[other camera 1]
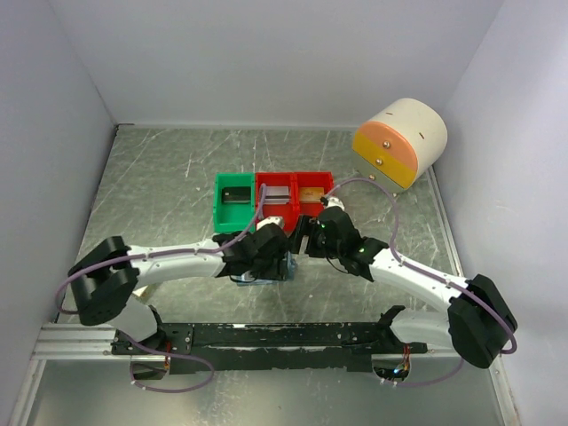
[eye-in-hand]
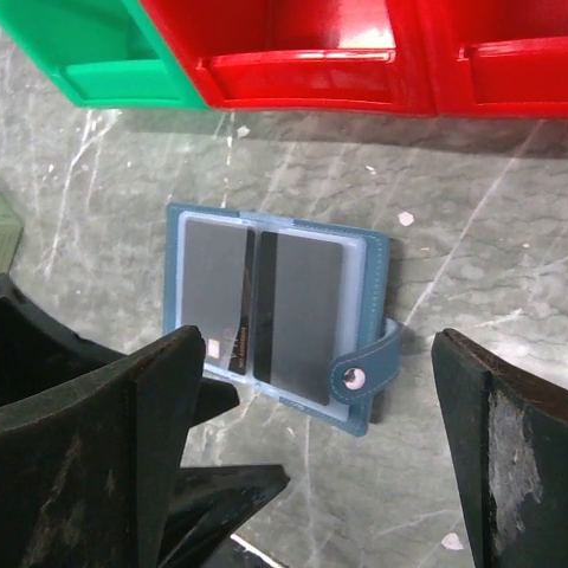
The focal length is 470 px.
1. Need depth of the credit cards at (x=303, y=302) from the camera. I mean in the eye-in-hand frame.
About 244 mm
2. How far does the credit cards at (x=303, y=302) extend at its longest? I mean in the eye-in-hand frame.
About 85 mm
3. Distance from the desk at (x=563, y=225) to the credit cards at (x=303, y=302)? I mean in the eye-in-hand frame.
About 127 mm
